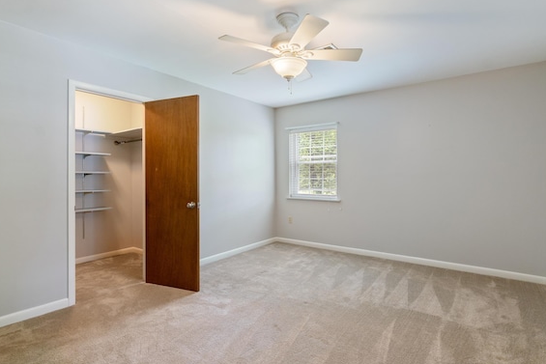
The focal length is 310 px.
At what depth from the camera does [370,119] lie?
4506 mm

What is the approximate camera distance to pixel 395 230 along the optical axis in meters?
4.34

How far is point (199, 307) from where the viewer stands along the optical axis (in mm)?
2874

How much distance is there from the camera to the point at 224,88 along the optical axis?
432cm

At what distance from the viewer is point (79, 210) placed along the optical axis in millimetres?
4313

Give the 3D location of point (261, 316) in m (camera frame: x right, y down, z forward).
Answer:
(-0.10, 1.14, 2.69)

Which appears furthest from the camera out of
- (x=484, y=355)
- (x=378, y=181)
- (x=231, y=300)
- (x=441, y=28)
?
(x=378, y=181)

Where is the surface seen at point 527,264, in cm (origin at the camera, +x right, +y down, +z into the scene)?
(284, 91, 344)

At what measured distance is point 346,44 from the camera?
9.31ft

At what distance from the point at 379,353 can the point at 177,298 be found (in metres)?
1.91

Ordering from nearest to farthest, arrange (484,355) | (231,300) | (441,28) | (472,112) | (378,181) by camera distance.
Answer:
1. (484,355)
2. (441,28)
3. (231,300)
4. (472,112)
5. (378,181)

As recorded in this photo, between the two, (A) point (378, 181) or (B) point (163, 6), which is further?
(A) point (378, 181)

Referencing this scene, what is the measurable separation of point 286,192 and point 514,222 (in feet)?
10.5

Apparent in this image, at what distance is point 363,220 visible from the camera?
462 cm

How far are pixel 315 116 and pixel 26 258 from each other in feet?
13.3

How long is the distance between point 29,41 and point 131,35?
0.84m

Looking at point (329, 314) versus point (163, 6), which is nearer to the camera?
point (163, 6)

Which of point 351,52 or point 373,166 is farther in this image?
point 373,166

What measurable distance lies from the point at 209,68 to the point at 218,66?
138mm

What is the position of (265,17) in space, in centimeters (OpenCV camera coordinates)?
(-6, -126, 235)

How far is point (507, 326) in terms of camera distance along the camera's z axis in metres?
2.44

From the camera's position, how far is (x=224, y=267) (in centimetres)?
407

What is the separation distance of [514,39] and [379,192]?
2.35 m
